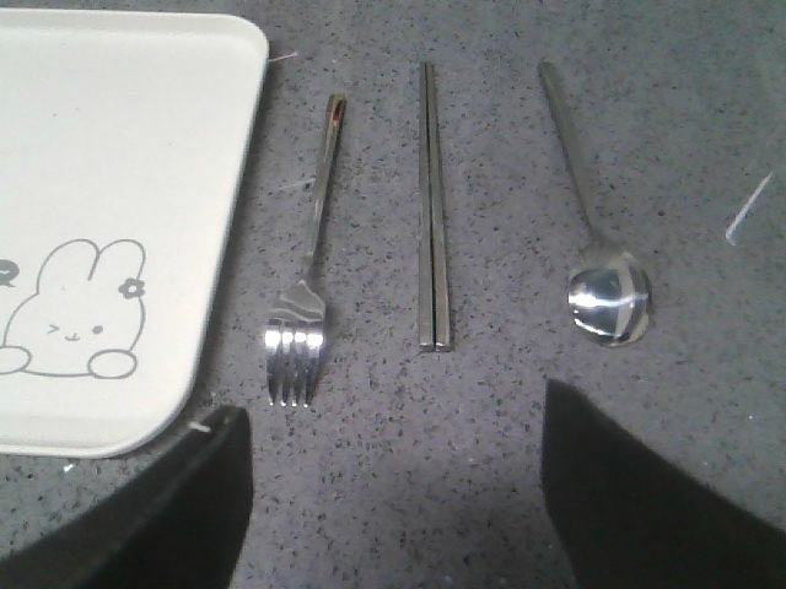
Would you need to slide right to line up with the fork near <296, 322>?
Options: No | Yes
No
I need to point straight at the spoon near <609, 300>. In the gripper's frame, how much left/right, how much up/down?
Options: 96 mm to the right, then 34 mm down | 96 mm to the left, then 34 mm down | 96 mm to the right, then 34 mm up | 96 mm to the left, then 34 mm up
96 mm to the right, then 34 mm down
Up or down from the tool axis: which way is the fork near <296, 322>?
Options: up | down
down
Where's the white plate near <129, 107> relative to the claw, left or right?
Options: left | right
left
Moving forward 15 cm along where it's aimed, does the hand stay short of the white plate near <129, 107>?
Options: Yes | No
Yes
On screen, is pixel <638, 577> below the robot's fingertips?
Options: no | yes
yes
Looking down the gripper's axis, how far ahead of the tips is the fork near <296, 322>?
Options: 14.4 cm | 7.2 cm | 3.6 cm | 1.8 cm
14.4 cm
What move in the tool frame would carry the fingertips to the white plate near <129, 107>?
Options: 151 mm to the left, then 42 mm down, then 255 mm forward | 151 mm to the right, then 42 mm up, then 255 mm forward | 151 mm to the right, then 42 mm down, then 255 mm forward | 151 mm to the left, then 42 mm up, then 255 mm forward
151 mm to the left, then 42 mm up, then 255 mm forward
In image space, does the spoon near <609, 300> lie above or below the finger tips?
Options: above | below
above
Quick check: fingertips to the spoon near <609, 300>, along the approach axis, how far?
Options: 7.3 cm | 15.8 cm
15.8 cm
